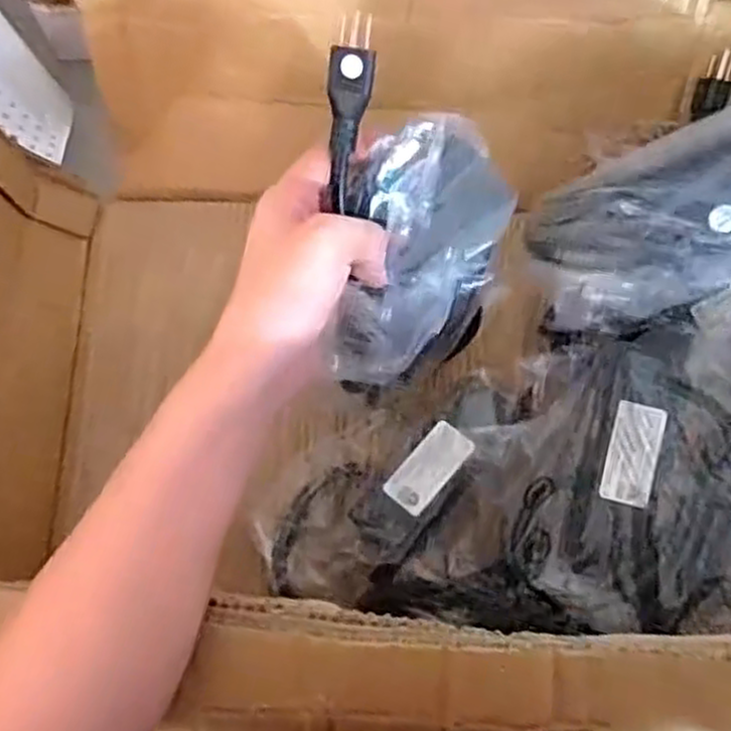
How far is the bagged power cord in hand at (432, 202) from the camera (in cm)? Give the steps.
Edges: (358, 14), (356, 390)
Actual span ≈ 19.3 cm
Span in the image = √((358 - 356)² + (390 - 14)²) = 376 px
Focal length ≈ 780 px
Depth = focal length · actual span / span in the image = 780 · 19.3 / 376 = 40.0 cm
